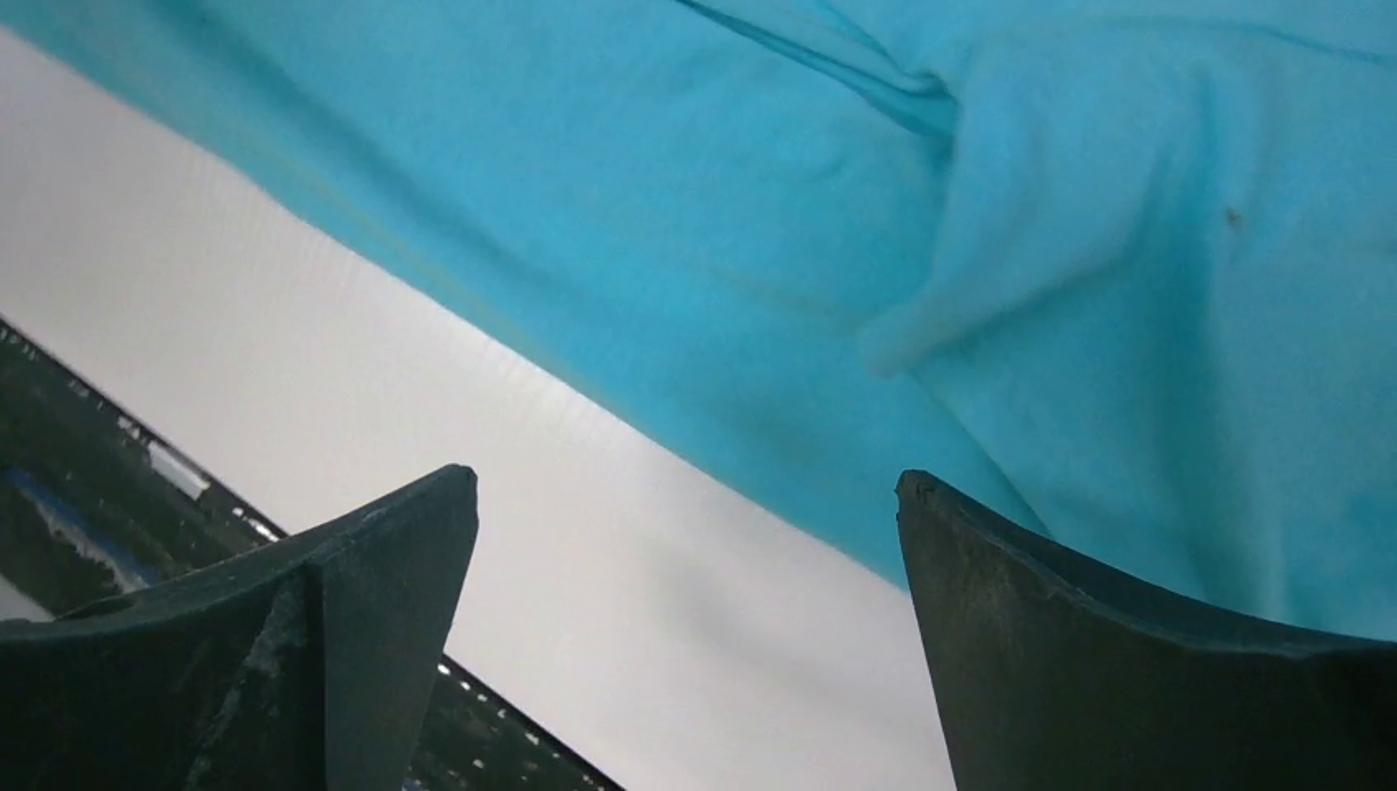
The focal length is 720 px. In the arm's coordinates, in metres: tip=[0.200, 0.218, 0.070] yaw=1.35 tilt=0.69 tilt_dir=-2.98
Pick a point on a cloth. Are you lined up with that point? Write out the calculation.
Cloth: at (977, 173)
Going straight down, the gripper lands at: (753, 411)
Gap right in the image: about 0.054 m
Gap up in the image: about 0.062 m
Image right, in the arm's axes = (cos(yaw), sin(yaw)) = (cos(1.35), sin(1.35)) = (0.219, 0.976)
Image up, in the arm's axes = (-sin(yaw), cos(yaw)) = (-0.976, 0.219)
Move = gap right * image right + gap up * image up = 0.054 * (0.219, 0.976) + 0.062 * (-0.976, 0.219) = (-0.049, 0.066) m
Target = tip + move = (0.200, 0.218) + (-0.049, 0.066) = (0.151, 0.284) m
Length of the move = sqrt((-0.049)^2 + 0.066^2) = 0.082 m
Lined up (within 0.02 m)? 0.082 >= 0.02, so no
